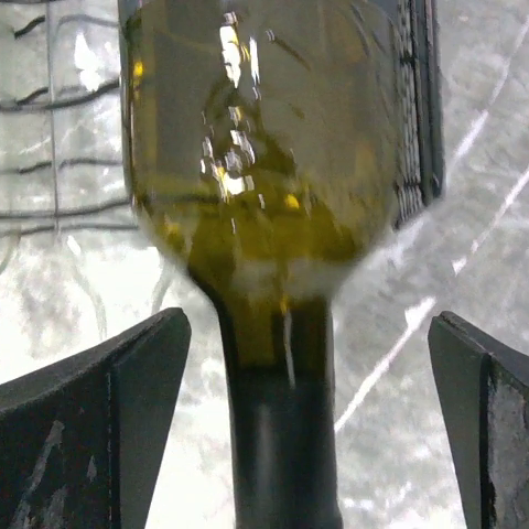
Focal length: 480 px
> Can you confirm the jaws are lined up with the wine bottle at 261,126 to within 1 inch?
No
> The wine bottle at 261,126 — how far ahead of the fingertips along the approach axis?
0.9 centimetres
